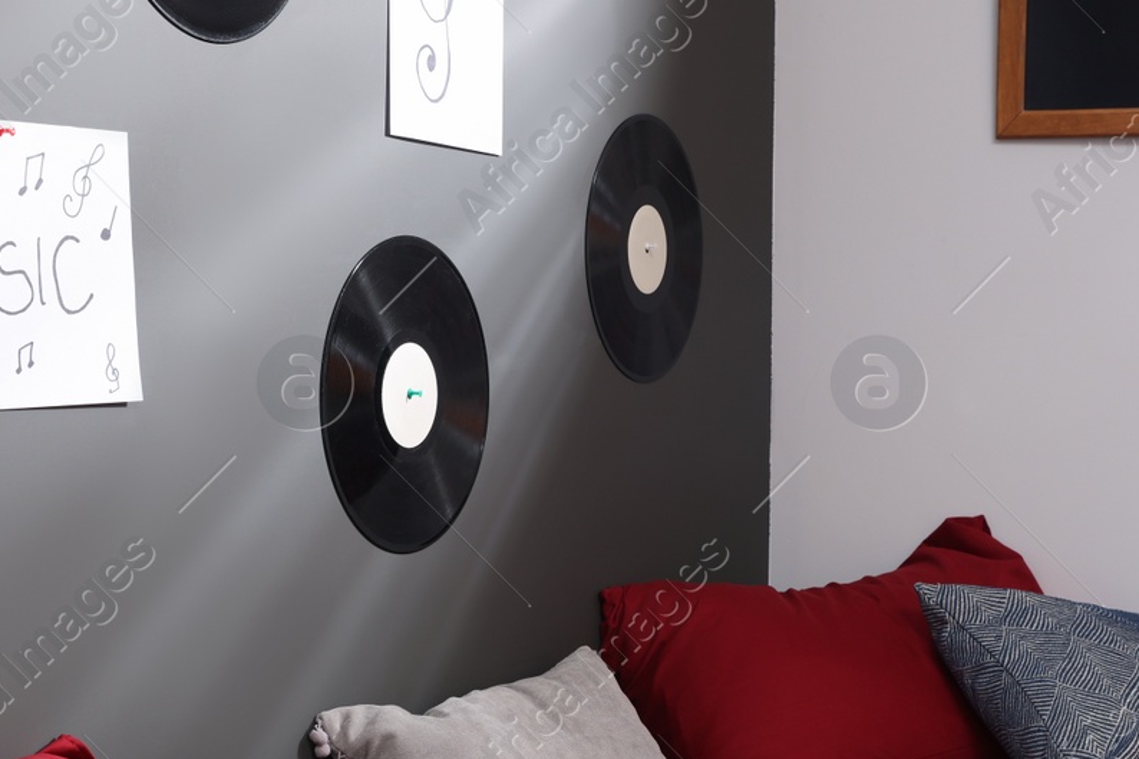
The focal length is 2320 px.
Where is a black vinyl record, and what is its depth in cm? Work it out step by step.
Location: (405, 395)
Endpoints: (403, 553), (408, 237)
Span in pixels = sqrt((408 - 403)**2 + (553 - 237)**2) = 316 px
True span ~ 30.0 cm
Distance from the camera = focal length * true span / span in pixels = 2320 * 30.0 / 316 = 220.3 cm
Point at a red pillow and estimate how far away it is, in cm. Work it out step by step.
Location: (816, 696)
Endpoints: (623, 686), (963, 700)
Span in pixels = sqrt((963 - 623)**2 + (700 - 686)**2) = 340 px
True span ~ 37.1 cm
Distance from the camera = focal length * true span / span in pixels = 2320 * 37.1 / 340 = 253.2 cm
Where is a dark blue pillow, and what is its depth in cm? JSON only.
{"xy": [1131, 709], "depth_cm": 248.2}
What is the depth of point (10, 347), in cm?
173.2
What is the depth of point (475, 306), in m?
2.316
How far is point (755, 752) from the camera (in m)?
2.468
